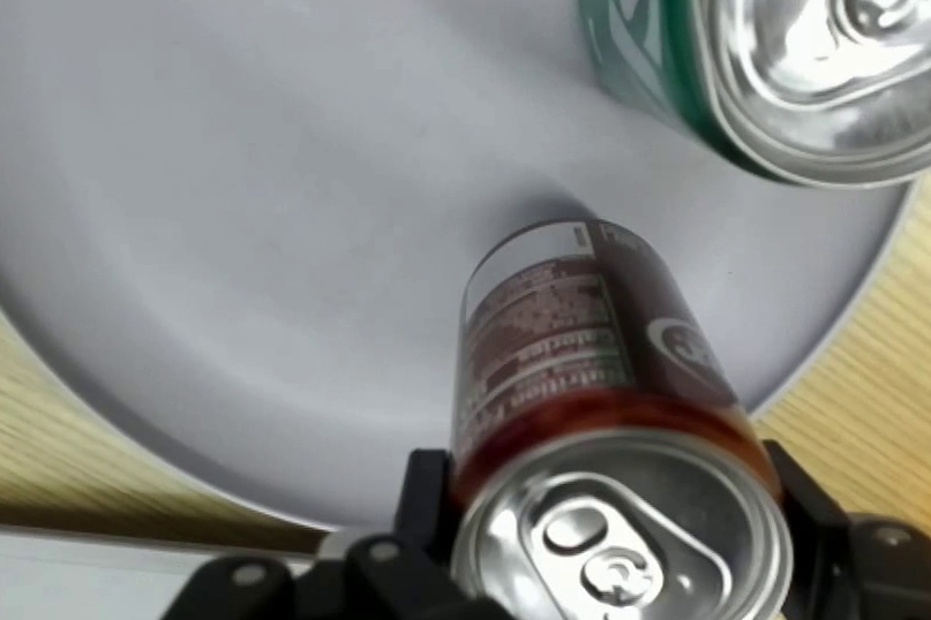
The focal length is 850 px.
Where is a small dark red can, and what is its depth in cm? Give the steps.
Position in the image: (609, 444)
Opposite edges: (452, 449), (764, 449)
Size in pixels = 764 - 452 = 312 px
Real size ≈ 5.1 cm
Distance from the camera = focal length × real size / size in pixels = 850 × 5.1 / 312 = 13.9 cm
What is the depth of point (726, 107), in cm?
13.1
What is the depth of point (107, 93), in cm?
22.9
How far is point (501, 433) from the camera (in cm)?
13.9
